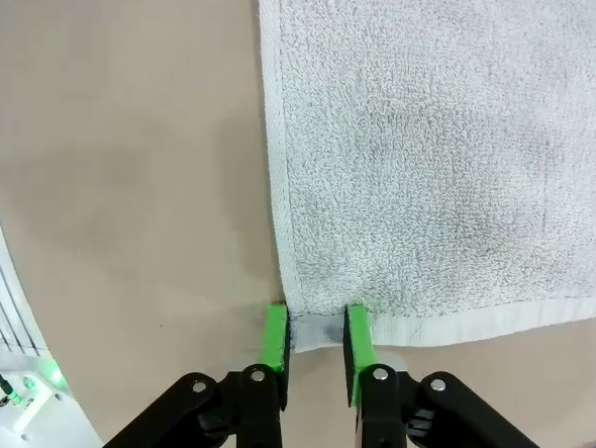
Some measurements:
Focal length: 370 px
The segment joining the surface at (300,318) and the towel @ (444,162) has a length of 8.7cm.
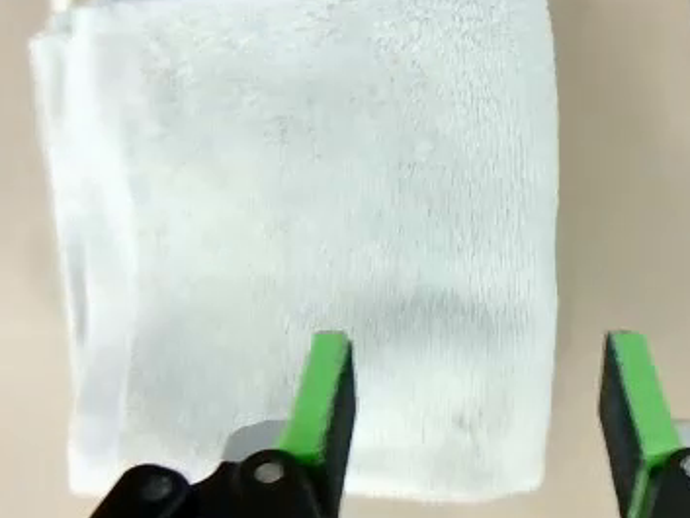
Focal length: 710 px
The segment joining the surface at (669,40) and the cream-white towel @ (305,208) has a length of 14.0cm.
